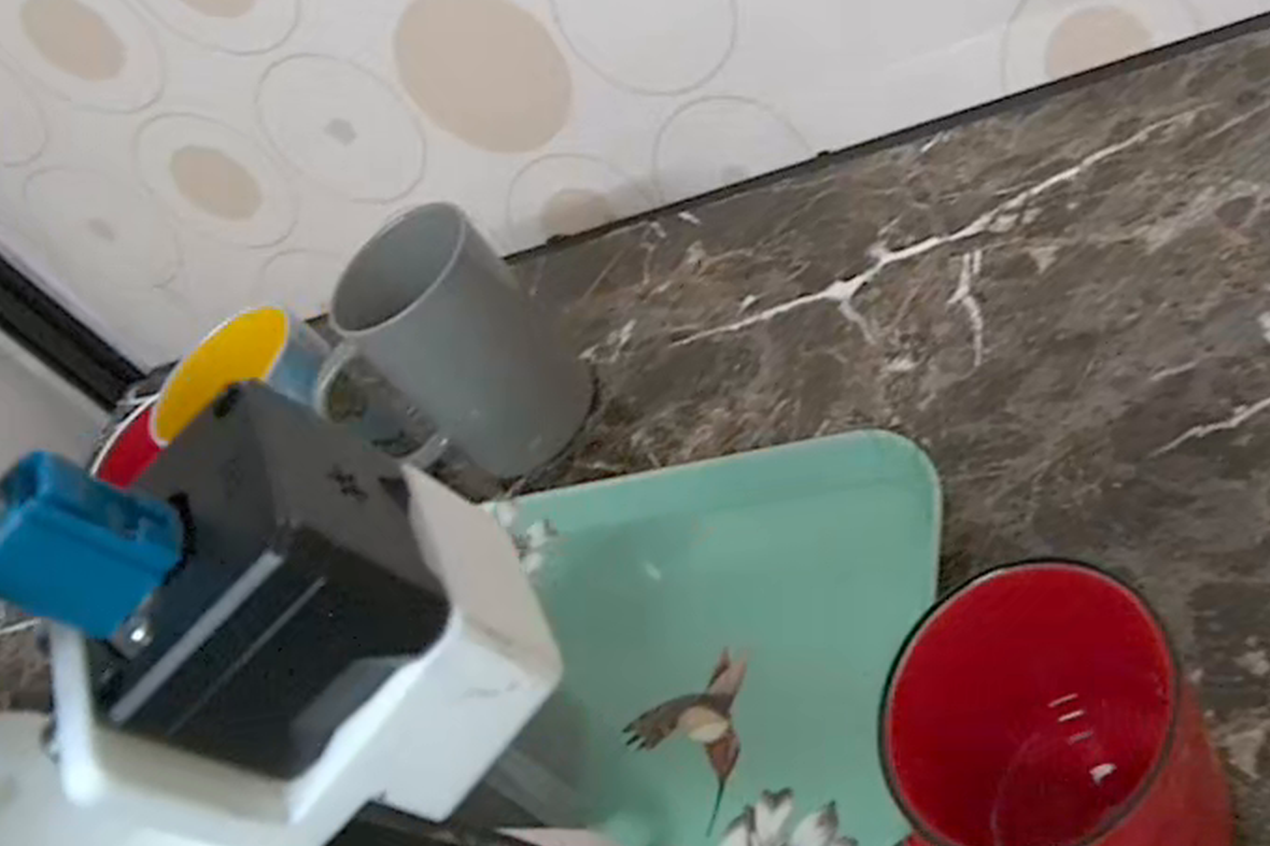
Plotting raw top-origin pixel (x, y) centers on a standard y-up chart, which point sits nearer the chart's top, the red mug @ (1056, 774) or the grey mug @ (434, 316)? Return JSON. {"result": "the red mug"}
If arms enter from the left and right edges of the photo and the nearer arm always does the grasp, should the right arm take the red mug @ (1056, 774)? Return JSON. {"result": "yes"}
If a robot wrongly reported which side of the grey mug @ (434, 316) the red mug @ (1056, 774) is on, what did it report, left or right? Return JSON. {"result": "left"}
